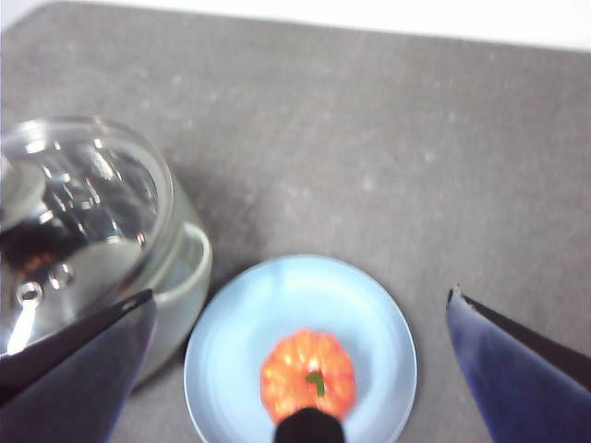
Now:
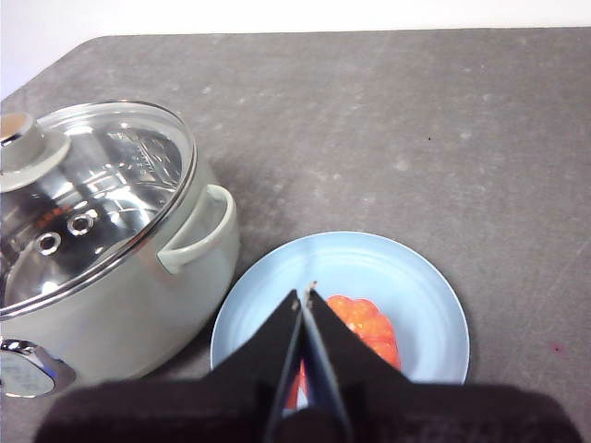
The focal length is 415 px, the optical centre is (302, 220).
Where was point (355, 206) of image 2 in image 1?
[323, 225]
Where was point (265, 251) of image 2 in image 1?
[236, 269]
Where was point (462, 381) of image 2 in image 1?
[408, 410]
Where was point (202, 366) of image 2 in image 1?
[175, 380]
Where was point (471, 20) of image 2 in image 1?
[444, 27]
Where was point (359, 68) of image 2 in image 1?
[333, 71]
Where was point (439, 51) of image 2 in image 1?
[411, 59]
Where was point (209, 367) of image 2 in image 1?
[181, 386]
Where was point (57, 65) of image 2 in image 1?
[14, 34]
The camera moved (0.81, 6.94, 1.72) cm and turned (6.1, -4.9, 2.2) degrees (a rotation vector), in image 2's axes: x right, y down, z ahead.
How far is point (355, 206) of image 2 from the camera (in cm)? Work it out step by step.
In image 1: (323, 225)
Lens distortion: small
Corrected for the turn = (323, 225) rotated by (-6.1, 4.9, -2.2) degrees = (360, 268)
Parallax in y = 268 − 206 = 62 px
Pixels from centre = 268 − 220 = 48 px
Depth = (focal length × move down − pixels from centre × move ahead) / parallax = (415 × 6.94 − 48 × 1.72) / 62 = (2880.1 − 82.56) / 62 = 2797.54 / 62 = 45.1 cm
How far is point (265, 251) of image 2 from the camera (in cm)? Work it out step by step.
In image 1: (236, 269)
Lens distortion: small
Corrected for the turn = (236, 269) rotated by (-6.1, 4.9, -2.2) degrees = (274, 316)
Parallax in y = 316 − 251 = 65 px
Pixels from centre = 316 − 220 = 96 px
Depth = (focal length × move down − pixels from centre × move ahead) / parallax = (415 × 6.94 − 96 × 1.72) / 65 = (2880.1 − 165.12) / 65 = 2714.98 / 65 = 41.8 cm
